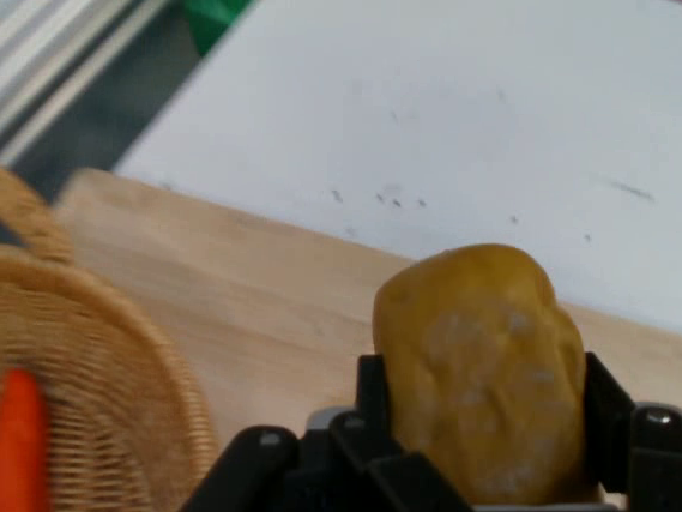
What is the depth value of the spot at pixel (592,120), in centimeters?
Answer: about 47.0 centimeters
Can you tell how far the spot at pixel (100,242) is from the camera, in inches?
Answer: about 16.7 inches
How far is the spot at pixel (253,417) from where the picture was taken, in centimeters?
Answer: about 36.8 centimeters
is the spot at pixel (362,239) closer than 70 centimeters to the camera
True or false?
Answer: true
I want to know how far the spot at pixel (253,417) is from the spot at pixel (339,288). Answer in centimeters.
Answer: about 8.4 centimeters
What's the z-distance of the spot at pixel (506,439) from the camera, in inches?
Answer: about 5.9 inches
